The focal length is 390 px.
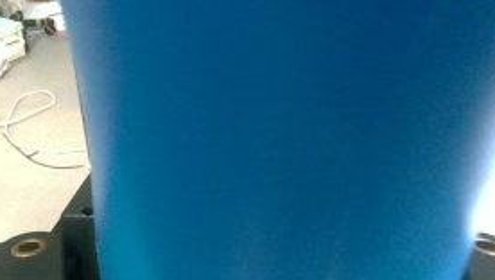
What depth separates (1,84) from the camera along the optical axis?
87.29 inches

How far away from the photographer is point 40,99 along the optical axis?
2.05m

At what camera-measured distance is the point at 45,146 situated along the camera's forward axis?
167.5 cm

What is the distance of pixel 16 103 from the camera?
2.02 meters

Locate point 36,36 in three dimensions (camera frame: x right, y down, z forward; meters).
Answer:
(-1.655, -0.816, 2.911)

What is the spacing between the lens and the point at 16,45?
261.3 centimetres

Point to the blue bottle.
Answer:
[286,146]

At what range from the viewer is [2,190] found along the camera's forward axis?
1424 millimetres

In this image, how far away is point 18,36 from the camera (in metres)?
2.63

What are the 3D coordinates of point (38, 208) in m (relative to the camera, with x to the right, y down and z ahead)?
(-0.770, 0.255, 1.348)

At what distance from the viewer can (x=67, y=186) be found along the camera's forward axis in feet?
4.77

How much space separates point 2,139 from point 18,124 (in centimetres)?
13.3
